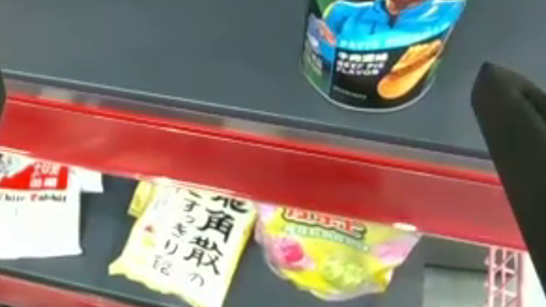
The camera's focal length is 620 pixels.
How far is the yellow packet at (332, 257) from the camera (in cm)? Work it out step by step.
True size ≈ 13.4 cm
Opposite edges: (262, 248), (397, 267)
Apparent size = √((397 - 262)² + (267 - 248)²) = 136 px
Distance = focal length · true size / apparent size = 620 · 13.4 / 136 = 61.1 cm
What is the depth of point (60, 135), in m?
0.333
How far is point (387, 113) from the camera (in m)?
0.296
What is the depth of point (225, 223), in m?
0.696
